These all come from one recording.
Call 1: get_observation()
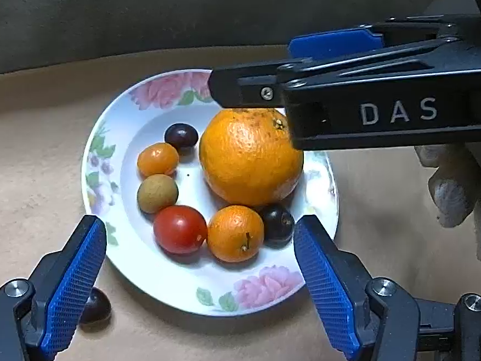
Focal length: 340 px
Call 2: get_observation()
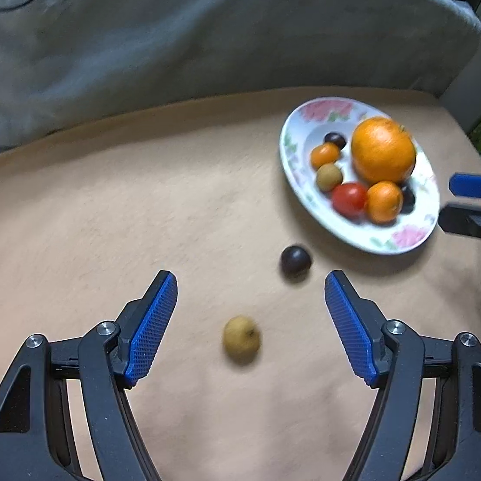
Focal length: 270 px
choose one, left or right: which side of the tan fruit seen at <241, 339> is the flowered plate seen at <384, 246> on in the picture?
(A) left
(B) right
(B) right
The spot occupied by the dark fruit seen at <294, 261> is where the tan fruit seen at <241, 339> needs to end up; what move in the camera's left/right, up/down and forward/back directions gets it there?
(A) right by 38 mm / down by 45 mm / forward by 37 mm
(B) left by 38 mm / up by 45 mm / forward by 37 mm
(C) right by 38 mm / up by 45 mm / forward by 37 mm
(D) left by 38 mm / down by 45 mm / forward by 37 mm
(C) right by 38 mm / up by 45 mm / forward by 37 mm
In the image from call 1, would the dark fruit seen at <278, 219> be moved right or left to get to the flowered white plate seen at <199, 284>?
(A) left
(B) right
(A) left
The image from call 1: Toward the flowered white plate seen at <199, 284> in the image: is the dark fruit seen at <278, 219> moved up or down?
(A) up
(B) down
(B) down
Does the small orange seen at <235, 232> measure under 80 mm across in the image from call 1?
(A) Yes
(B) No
(A) Yes
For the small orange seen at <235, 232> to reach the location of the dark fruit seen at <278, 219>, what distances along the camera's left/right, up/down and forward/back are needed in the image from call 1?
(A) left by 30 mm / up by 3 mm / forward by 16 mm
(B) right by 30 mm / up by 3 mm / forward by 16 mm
(B) right by 30 mm / up by 3 mm / forward by 16 mm
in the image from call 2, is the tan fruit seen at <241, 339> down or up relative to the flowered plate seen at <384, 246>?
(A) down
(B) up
(A) down
